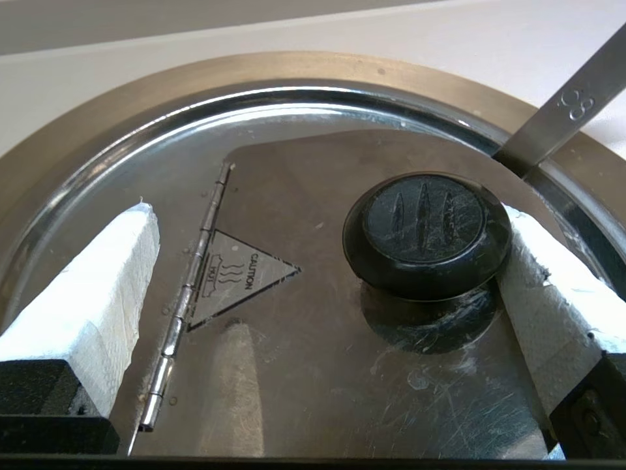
camera-nearest of the spot at pixel x=561, y=61 and the spot at pixel x=312, y=228: The spot at pixel x=312, y=228.
camera-nearest of the spot at pixel x=385, y=66 and the spot at pixel x=395, y=153: The spot at pixel x=395, y=153.
camera-nearest of the spot at pixel x=433, y=86 and the spot at pixel x=561, y=188: The spot at pixel x=561, y=188.
the spot at pixel x=351, y=132 distance to camera: 201 mm.
the spot at pixel x=385, y=66 distance from the spot at pixel x=351, y=132: 55 mm.
the spot at pixel x=561, y=61 → the spot at pixel x=433, y=86 length: 94 mm.
